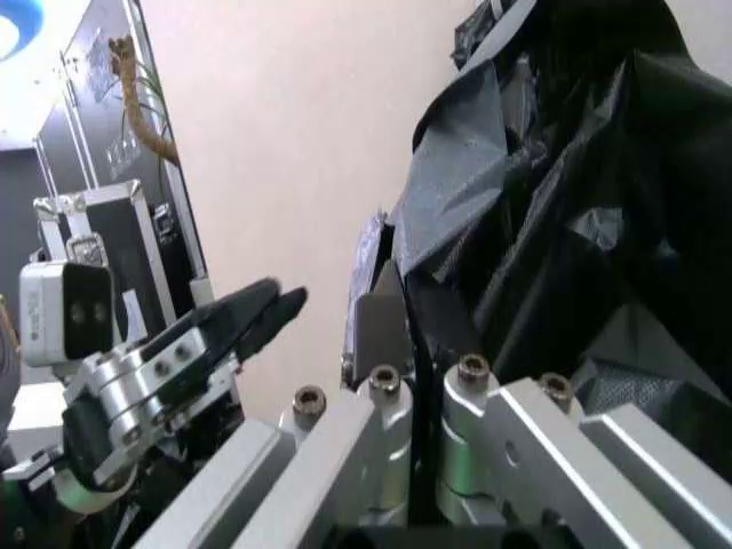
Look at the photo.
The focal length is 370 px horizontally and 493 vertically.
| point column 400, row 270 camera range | 127 mm |
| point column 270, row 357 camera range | 648 mm |
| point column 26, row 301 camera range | 194 mm |
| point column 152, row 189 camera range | 1336 mm |
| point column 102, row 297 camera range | 218 mm |
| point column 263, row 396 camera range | 682 mm |
